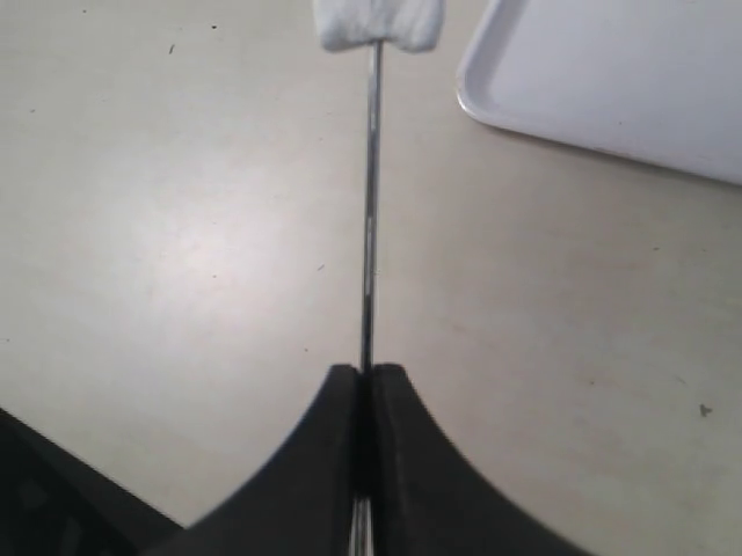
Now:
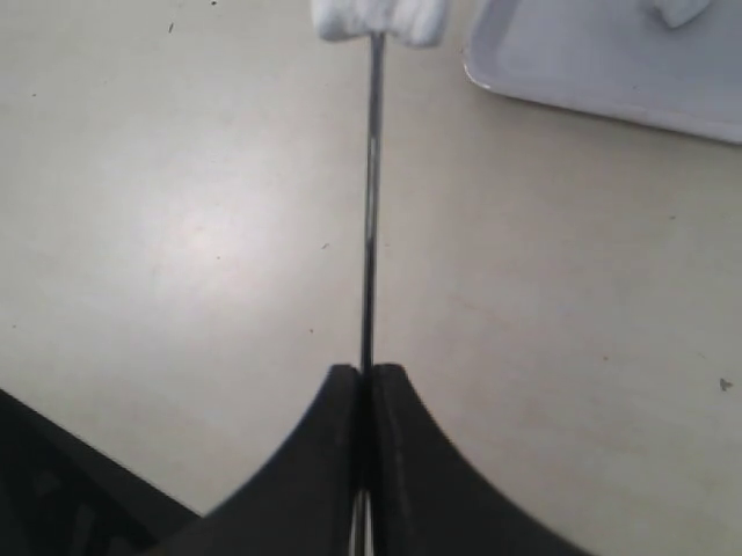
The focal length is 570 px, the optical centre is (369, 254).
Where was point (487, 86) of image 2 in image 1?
[479, 117]
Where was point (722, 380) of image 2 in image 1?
[703, 406]
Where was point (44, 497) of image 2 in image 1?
[33, 512]
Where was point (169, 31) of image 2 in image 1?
[170, 52]
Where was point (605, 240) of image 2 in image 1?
[592, 269]
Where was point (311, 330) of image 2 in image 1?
[305, 350]
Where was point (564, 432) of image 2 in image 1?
[550, 455]
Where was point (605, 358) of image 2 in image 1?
[591, 383]
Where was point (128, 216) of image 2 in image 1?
[124, 232]
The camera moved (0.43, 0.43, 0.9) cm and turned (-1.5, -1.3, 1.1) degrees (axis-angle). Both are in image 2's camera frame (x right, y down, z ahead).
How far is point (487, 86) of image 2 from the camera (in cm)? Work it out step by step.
In image 1: (479, 117)
Lens distortion: small
Without the rotation = (479, 117) rotated by (1.5, 1.3, -1.1) degrees = (490, 98)
Disparity in y = 98 - 86 = 12 px
Pixels from centre = 98 - 254 = -156 px
Depth = (focal length * move down - pixels from centre * move ahead) / disparity = (570 * 0.43 - (-156) * 0.9) / 12 = (245.1 - (-140.4)) / 12 = 385.5 / 12 = 32.1 cm
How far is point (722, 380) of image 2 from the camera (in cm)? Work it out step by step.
In image 1: (703, 406)
Lens distortion: small
Without the rotation = (703, 406) rotated by (1.5, 1.3, -1.1) degrees = (721, 386)
Disparity in y = 386 - 380 = 6 px, too small to triangulate
Depth ~ 23.4 cm
